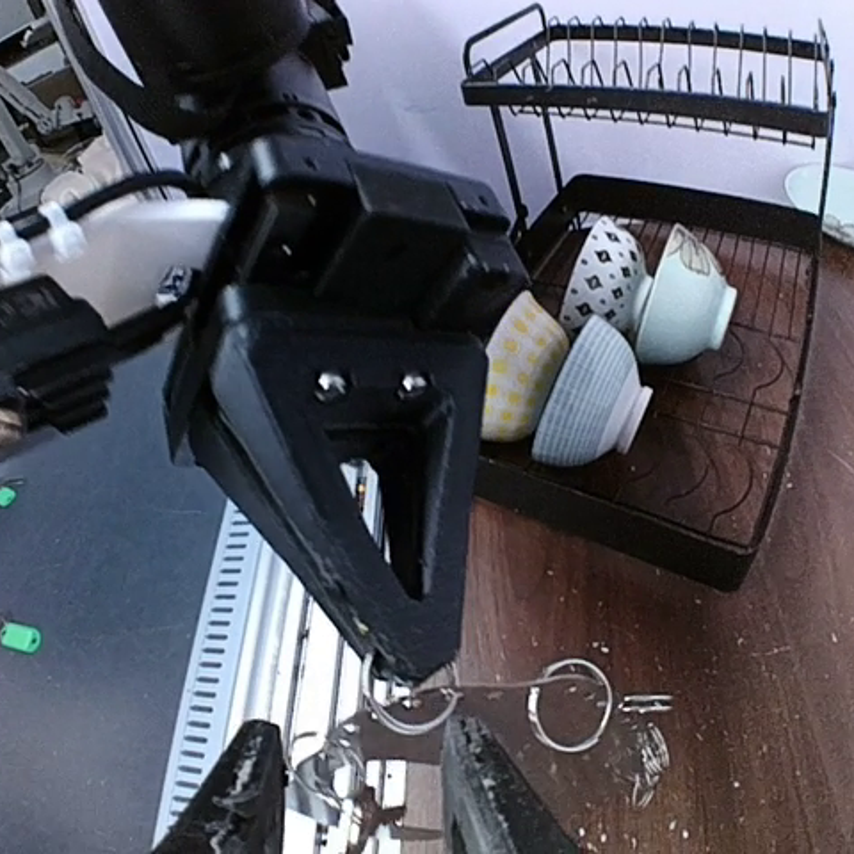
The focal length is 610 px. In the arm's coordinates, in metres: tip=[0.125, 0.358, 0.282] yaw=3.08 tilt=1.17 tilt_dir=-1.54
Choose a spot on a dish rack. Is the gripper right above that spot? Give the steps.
Dish rack: pixel (685, 506)
Spot straight below the gripper: (470, 835)
Offset right in the picture ≈ 0.172 m
Offset up in the picture ≈ 0.184 m
Picture right, in the arm's axes = (cos(yaw), sin(yaw)) = (cos(3.08), sin(3.08)) = (-0.998, 0.062)
Picture up, in the arm's axes = (-sin(yaw), cos(yaw)) = (-0.062, -0.998)
Move = offset right × picture right + offset up × picture up = 0.172 × (-0.998, 0.062) + 0.184 × (-0.062, -0.998) = (-0.183, -0.173) m
Target = tip + move = (0.125, 0.358) + (-0.183, -0.173) = (-0.058, 0.185) m
Distance to move = √((-0.183)² + (-0.173)²) = 0.252 m
Lined up (within 0.02 m)? 0.252 ≥ 0.02, so no
